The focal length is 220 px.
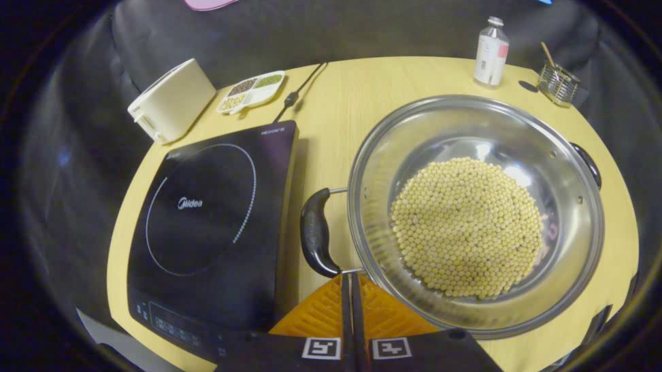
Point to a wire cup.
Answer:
(558, 83)

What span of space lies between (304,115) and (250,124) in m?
0.107

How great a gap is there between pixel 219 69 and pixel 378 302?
2.130 ft

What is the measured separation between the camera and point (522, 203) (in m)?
0.184

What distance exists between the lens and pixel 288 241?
0.237 metres

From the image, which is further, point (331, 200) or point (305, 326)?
point (331, 200)

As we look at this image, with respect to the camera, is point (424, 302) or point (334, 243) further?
point (334, 243)

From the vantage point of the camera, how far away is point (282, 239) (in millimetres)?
189

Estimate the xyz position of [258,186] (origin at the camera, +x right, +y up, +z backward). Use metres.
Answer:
(-0.077, -0.001, -0.220)

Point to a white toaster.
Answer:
(171,99)

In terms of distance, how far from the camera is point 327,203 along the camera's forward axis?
0.836ft

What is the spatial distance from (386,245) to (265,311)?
0.417ft

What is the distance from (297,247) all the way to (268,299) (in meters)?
0.086

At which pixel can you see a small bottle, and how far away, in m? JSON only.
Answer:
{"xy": [491, 52], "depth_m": 0.242}

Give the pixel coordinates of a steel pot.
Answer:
(566, 164)

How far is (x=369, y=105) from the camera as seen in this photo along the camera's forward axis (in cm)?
34.6

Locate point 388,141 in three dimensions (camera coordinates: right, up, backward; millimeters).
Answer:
(58, 51, -213)

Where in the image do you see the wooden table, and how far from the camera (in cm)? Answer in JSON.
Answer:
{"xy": [348, 96], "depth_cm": 37.3}

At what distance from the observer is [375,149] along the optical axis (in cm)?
20.1

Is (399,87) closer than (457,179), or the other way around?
(457,179)

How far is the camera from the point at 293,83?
1.453 feet

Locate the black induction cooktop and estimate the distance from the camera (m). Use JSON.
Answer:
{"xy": [212, 211], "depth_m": 0.209}

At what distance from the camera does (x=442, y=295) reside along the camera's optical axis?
0.536 ft
